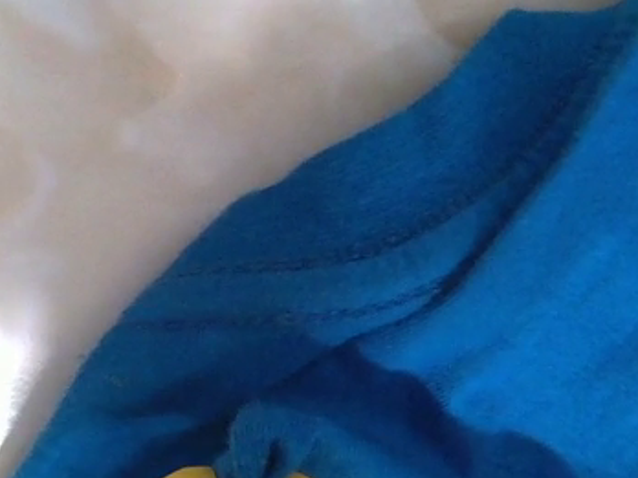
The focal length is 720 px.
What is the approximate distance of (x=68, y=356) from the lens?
11.3 cm

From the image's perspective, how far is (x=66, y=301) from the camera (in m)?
0.11

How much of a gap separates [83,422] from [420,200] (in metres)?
0.06

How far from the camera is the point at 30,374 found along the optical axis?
11.2 cm

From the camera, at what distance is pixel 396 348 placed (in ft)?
0.37

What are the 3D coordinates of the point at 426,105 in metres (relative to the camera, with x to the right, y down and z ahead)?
(0.017, -0.021, 0.117)

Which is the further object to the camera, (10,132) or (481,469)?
(481,469)

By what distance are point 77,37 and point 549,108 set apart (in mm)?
73

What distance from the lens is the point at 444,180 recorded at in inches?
4.54

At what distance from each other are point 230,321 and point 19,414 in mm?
39

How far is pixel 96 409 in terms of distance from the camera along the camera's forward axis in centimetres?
10.8

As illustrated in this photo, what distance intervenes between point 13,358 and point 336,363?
5.1 cm

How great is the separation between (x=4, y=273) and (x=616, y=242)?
0.10 m

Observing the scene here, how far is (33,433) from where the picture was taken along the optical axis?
11.4cm

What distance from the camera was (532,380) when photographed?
0.404 ft

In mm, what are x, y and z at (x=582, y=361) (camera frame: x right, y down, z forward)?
(43, 21, 125)

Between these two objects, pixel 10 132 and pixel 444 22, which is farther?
pixel 444 22

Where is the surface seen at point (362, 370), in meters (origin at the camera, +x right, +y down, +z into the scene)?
(0.007, 0.021, 0.116)

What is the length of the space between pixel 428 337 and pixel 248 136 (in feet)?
0.14

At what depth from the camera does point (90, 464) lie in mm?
107
